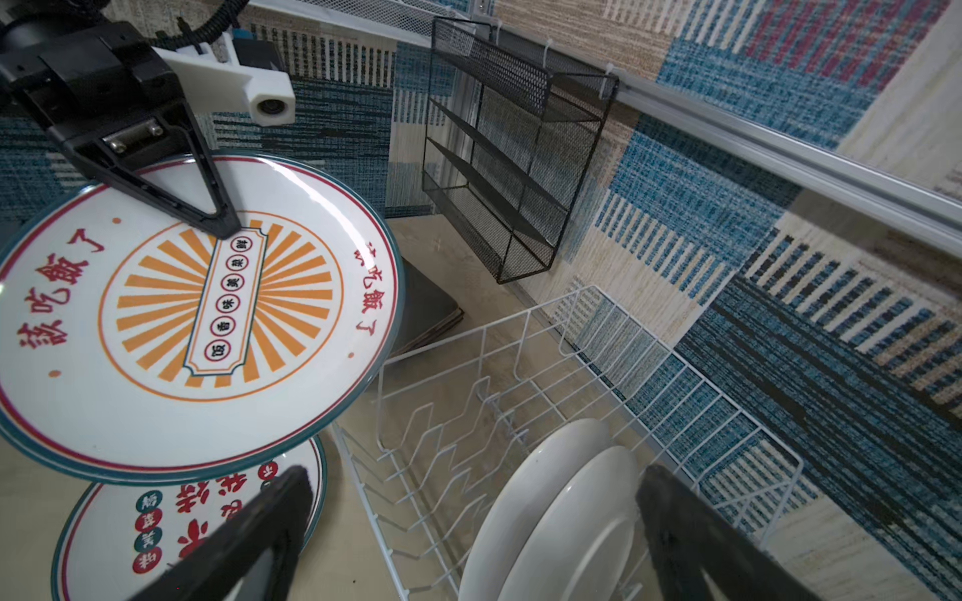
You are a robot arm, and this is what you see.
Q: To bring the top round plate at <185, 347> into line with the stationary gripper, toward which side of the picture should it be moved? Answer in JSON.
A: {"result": "right"}
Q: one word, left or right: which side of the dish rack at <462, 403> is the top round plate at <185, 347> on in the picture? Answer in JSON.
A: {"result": "left"}
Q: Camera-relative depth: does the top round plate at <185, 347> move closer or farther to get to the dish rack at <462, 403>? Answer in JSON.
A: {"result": "farther"}
